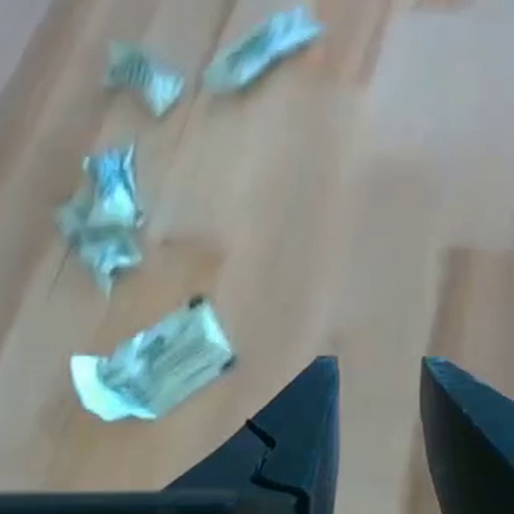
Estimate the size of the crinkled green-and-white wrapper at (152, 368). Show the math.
Real span ≈ 5.7 cm
Opposite edges: (81, 403), (226, 334)
Span in pixels = √((226 − 81)² + (403 − 334)²) = 161 px
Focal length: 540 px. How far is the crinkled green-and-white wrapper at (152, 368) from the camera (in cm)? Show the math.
Distance = focal length × real span ÷ span in pixels = 540 × 5.7 ÷ 161 = 19.1 cm
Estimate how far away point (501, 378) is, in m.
0.182
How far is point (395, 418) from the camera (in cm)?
18.4
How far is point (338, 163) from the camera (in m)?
0.232
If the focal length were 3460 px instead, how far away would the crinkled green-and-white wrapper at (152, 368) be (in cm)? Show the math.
Distance = focal length × real span ÷ span in pixels = 3460 × 5.7 ÷ 161 = 122.5 cm
